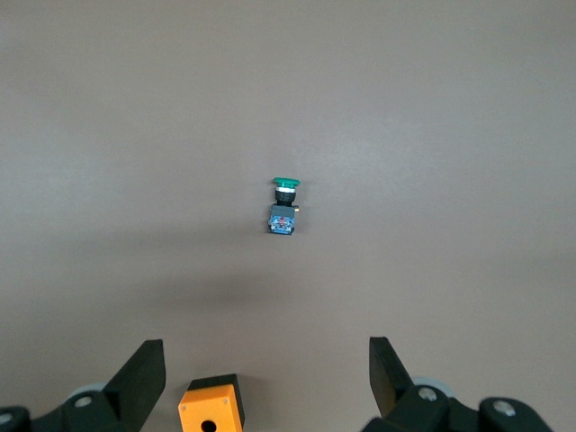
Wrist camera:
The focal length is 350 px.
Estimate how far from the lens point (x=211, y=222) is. approx. 20.3 inches
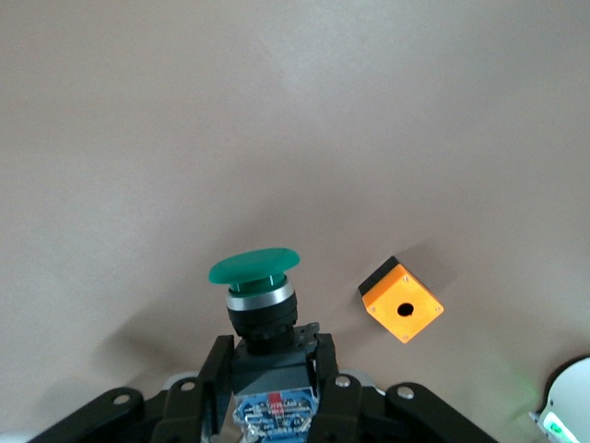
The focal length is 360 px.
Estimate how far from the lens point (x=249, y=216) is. approx. 19.2 inches
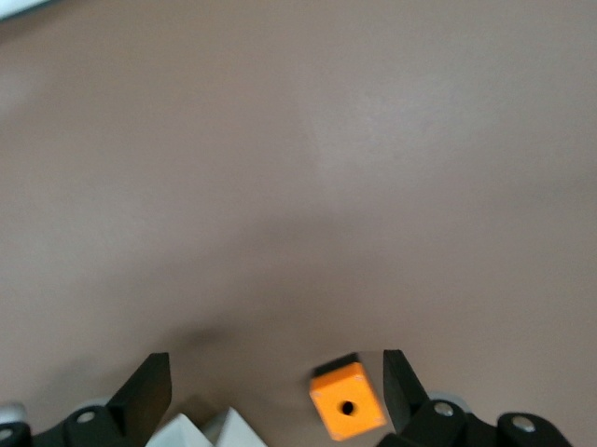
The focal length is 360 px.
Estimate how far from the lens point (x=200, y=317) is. approx. 21.1 inches
